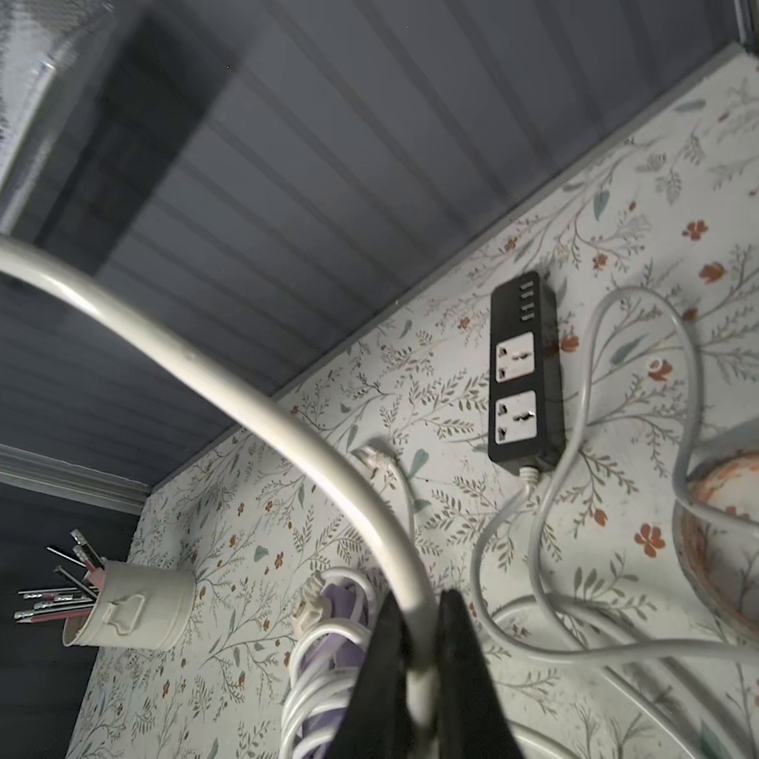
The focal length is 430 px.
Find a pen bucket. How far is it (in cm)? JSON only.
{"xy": [146, 599], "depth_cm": 53.2}
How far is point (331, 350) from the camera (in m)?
0.653
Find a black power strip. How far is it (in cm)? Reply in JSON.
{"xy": [525, 367], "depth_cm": 32.9}
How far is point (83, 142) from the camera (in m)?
0.407
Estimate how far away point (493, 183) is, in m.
0.473
